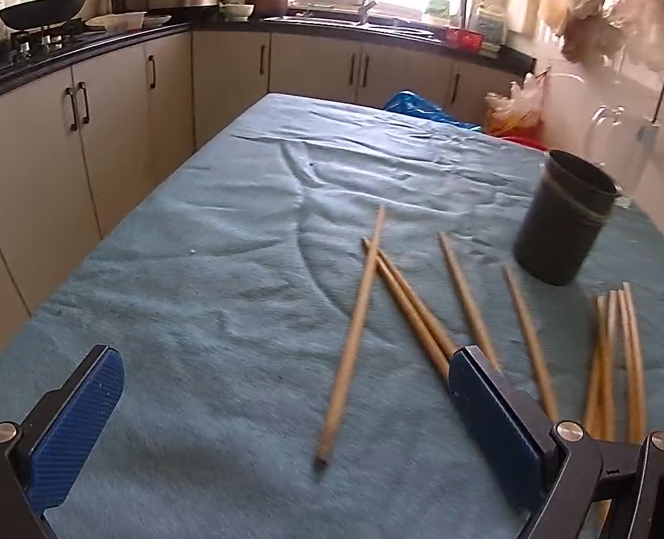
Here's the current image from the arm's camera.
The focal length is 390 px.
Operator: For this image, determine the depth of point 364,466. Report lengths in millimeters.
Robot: 174 millimeters
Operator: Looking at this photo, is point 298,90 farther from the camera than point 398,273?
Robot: yep
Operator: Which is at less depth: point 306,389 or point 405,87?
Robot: point 306,389
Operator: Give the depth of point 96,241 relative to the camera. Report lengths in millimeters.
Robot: 1080 millimeters
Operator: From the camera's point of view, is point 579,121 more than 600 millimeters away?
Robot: yep
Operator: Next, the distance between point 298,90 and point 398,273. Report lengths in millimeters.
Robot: 1395 millimeters
